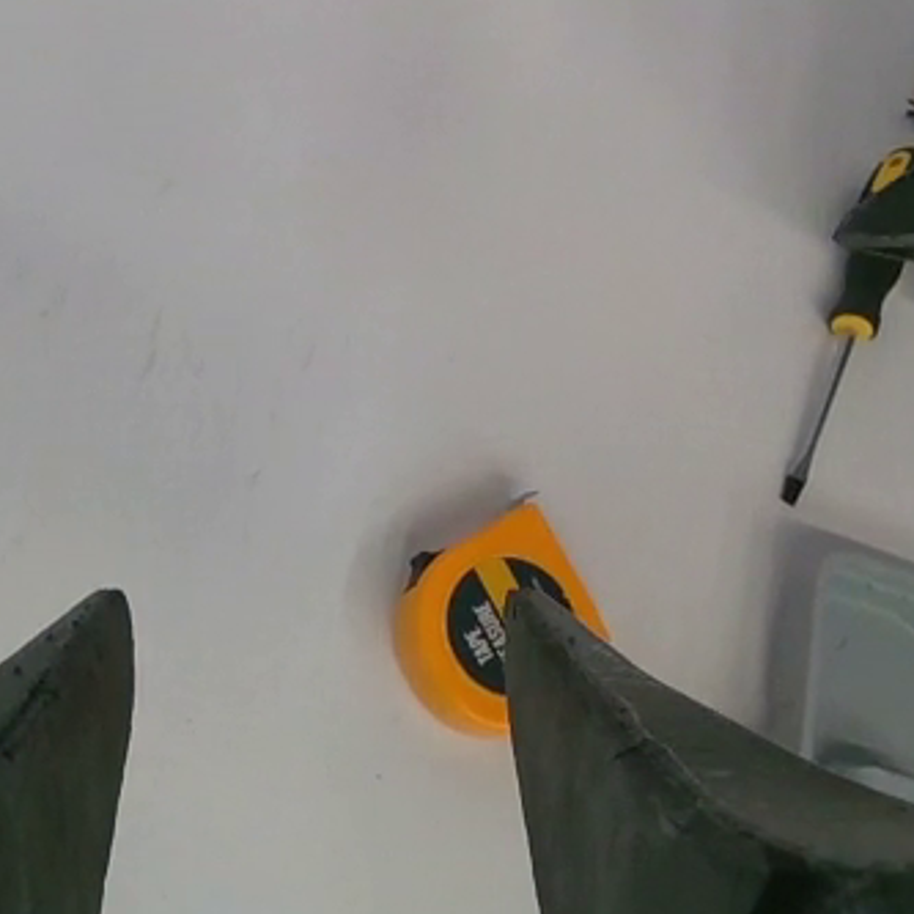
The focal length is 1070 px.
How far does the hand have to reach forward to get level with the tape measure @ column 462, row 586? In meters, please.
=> 0.094
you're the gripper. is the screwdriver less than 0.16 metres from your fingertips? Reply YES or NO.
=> NO.
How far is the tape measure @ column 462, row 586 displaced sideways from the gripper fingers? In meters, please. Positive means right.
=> 0.040
